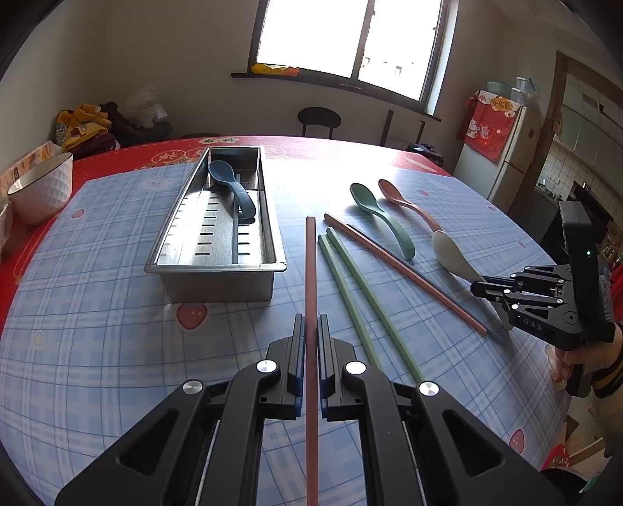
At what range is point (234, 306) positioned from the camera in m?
0.170

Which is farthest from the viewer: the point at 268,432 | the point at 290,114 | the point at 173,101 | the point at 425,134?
the point at 425,134

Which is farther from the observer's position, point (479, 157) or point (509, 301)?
point (479, 157)

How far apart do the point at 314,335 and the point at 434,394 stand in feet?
0.209

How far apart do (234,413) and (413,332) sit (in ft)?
0.538

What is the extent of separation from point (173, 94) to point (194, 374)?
1.302 metres

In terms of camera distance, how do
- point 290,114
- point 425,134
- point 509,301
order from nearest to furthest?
point 509,301, point 290,114, point 425,134

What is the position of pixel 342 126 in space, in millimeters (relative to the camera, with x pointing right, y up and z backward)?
(203, 821, -1320)

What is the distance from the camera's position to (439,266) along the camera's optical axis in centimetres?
25.3

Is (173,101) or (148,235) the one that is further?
(173,101)

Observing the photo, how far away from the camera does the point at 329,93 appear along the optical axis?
1.150 metres

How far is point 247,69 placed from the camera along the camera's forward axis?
913 mm

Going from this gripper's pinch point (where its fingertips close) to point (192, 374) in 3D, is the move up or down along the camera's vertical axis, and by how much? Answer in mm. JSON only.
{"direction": "down", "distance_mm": 37}

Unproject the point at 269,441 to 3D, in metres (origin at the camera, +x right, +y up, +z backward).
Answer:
(-0.022, -0.101, -0.103)

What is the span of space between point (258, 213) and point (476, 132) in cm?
200.9

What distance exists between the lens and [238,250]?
21.7 centimetres

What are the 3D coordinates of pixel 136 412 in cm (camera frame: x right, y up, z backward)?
(-10.4, -9.2, -9.3)

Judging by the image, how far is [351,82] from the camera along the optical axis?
123.4 centimetres

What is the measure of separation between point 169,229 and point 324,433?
180mm

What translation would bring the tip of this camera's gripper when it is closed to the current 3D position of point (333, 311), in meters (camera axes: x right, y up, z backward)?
(0.018, -0.006, -0.052)

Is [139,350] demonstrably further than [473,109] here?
No

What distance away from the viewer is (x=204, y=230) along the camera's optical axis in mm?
230

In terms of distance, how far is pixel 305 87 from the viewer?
3.555 feet

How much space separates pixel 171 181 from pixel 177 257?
190 mm

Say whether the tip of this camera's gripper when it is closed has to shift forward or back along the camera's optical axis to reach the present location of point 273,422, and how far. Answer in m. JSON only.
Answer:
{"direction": "back", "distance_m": 0.018}

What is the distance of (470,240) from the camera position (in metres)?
0.325

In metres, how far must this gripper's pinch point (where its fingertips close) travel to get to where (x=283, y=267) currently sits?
0.040
